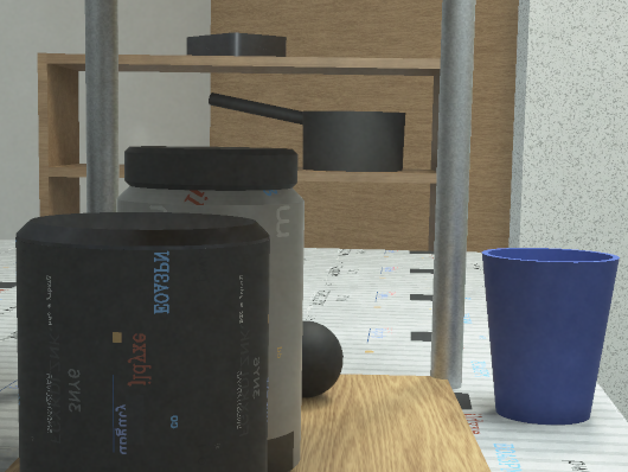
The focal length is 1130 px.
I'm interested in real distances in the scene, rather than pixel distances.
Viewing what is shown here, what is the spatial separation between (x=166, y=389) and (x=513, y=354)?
293 mm

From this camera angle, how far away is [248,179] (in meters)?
0.41

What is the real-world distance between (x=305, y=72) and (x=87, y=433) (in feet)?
5.46

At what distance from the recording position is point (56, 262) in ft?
0.99

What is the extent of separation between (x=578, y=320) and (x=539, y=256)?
65 mm

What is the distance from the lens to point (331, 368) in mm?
567

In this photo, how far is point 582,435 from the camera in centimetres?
53.9

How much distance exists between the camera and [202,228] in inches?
12.10

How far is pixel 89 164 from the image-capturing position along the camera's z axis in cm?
62.6

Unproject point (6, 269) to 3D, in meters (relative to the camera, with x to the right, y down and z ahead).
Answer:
(-0.310, 0.034, 1.132)

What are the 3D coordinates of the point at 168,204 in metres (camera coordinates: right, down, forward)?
(-0.053, -0.011, 0.407)

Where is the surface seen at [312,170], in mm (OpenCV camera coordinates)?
(-3, -106, 1827)

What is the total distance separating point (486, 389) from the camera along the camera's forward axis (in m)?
0.63

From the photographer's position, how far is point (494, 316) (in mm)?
566

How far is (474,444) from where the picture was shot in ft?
1.64
